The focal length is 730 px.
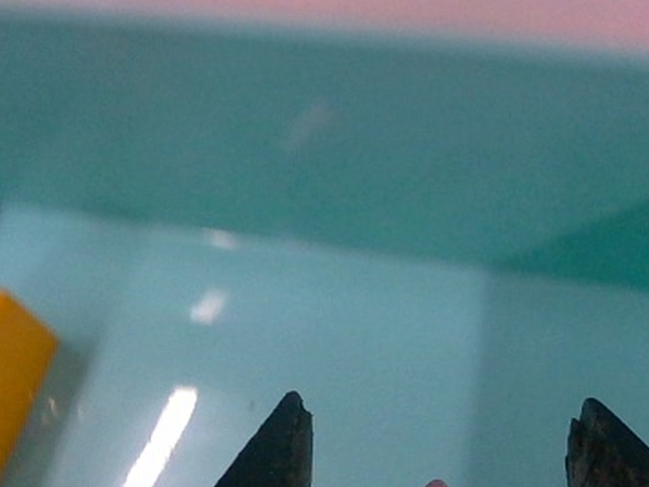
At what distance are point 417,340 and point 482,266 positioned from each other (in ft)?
0.110

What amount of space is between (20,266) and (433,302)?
148 millimetres

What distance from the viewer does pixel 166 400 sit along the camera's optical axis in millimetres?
237

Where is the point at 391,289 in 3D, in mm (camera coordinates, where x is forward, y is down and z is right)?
(246, 16, 23)

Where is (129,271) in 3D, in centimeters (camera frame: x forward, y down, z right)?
(26.3, 1.0, -6.9)

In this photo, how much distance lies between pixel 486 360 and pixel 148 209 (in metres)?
0.128

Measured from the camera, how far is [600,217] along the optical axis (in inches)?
8.06

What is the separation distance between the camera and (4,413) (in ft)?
0.749

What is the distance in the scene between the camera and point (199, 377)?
0.786 feet

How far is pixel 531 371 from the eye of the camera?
0.736 feet

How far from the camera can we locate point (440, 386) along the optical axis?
0.744 feet

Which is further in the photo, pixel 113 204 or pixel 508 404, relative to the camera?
pixel 113 204

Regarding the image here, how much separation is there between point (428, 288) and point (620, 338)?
6.4cm

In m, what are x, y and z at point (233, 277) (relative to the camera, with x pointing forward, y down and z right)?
(0.257, 0.012, -0.032)

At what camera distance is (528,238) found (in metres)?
0.223

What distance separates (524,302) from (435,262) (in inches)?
1.28

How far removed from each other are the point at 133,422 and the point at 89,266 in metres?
0.063

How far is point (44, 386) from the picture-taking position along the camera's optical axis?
24.4cm

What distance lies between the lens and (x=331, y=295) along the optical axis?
24.8 centimetres
